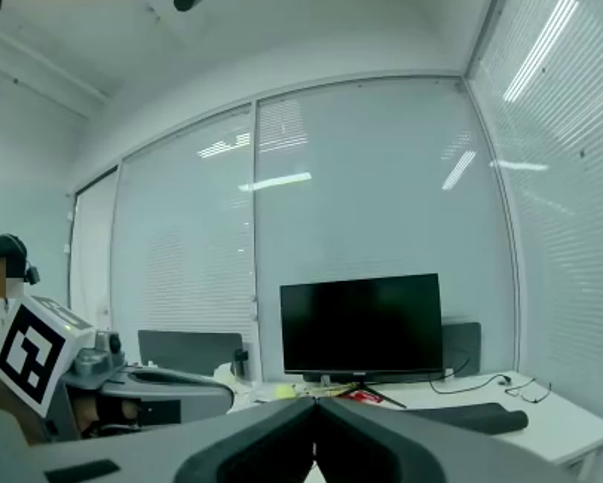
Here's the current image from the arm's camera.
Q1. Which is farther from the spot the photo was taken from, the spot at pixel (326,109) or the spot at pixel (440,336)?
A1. Between the spot at pixel (326,109) and the spot at pixel (440,336), the more distant from the lens is the spot at pixel (326,109).

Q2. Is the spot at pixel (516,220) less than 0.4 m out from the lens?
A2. no

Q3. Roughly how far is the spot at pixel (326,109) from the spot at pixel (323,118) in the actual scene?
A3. The spot at pixel (326,109) and the spot at pixel (323,118) are 0.067 m apart.

